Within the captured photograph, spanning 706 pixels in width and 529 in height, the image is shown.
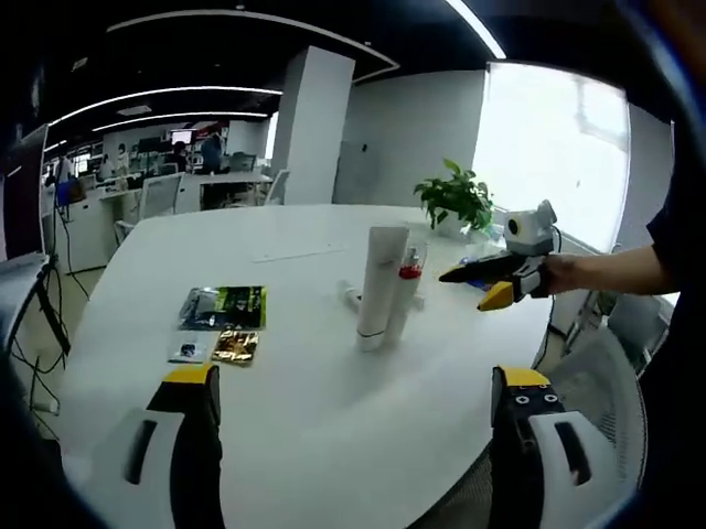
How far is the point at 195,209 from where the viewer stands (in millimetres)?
1853

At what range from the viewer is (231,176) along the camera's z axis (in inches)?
91.36

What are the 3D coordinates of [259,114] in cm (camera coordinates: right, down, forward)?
(-257.4, -395.6, 481.5)

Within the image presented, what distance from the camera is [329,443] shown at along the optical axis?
0.193 metres

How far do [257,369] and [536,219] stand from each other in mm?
427

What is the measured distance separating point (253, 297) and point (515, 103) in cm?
288.4

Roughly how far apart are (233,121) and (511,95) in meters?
6.026

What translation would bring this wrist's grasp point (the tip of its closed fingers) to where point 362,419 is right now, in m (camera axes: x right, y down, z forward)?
(0.008, 0.129, 0.104)

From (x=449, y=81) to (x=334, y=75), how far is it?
1494mm

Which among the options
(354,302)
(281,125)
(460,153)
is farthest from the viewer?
(281,125)

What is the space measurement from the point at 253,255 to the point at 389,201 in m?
2.910

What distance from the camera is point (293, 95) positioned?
2343 mm

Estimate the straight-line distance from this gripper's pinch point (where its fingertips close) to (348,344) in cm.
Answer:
23.1

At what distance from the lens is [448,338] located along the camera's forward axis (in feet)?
1.255

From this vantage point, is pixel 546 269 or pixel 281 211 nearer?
pixel 546 269

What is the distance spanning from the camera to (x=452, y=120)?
7.403 feet

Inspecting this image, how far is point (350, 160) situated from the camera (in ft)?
12.235

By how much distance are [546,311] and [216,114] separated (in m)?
6.880

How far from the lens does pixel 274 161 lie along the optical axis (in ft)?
9.608

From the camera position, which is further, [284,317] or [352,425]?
[284,317]

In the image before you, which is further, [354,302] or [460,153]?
[460,153]

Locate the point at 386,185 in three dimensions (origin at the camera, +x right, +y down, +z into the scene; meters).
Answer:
(0.419, -1.141, 3.235)

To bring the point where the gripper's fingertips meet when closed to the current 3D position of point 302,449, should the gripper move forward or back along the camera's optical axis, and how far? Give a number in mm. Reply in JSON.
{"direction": "forward", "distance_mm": 57}

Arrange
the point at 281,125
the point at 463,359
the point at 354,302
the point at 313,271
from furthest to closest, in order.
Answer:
the point at 281,125 > the point at 313,271 > the point at 354,302 > the point at 463,359

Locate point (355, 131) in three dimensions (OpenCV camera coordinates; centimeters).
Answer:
(-3.3, -225.9, 352.0)

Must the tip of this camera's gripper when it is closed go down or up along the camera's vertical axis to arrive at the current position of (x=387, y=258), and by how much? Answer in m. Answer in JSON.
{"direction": "up", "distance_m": 0.058}

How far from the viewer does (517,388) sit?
0.074m
